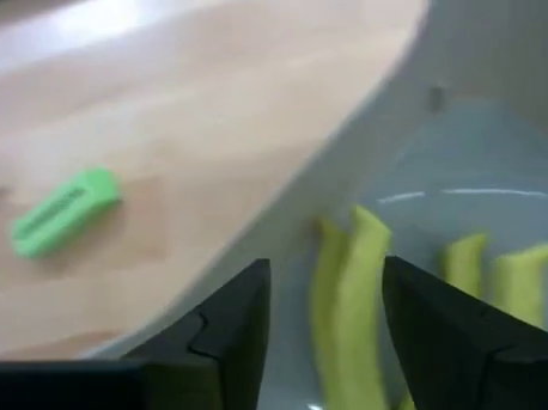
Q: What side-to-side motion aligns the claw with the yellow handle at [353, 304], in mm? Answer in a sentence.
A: For the fingers to line up with the yellow handle at [353, 304], the hand should shift 7 mm to the right.
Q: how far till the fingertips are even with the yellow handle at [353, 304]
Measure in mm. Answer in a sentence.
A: Along the gripper's pointing direction, the yellow handle at [353, 304] lies ahead of the fingertips by 13 mm.
